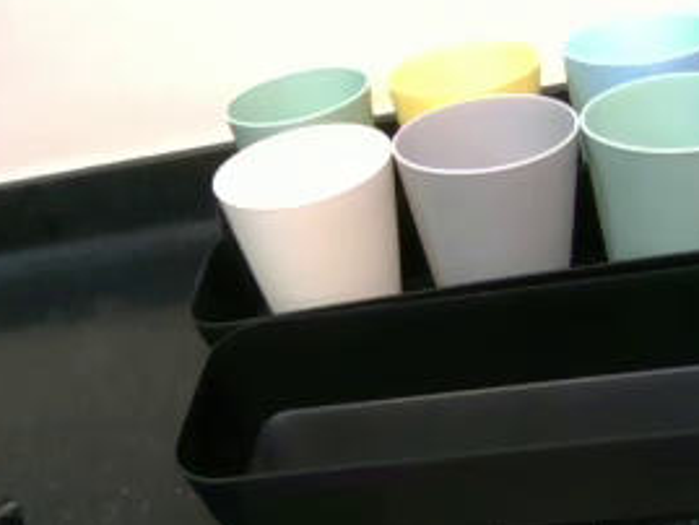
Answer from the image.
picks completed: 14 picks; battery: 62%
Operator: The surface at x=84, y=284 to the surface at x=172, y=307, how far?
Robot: ~2.9 in
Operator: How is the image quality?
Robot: Slightly blurry, with an overexposed background.
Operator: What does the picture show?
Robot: Several pastel and white cups stand in a black tray, with an empty black tray in front of them.
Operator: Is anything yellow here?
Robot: Yes, one of the cups is yellow.
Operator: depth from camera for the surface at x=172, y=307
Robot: ~17.5 in
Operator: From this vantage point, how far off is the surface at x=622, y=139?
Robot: ~14.6 in
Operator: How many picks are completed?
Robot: 14 picks are completed.
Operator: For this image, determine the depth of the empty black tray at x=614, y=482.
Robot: ~10.1 in
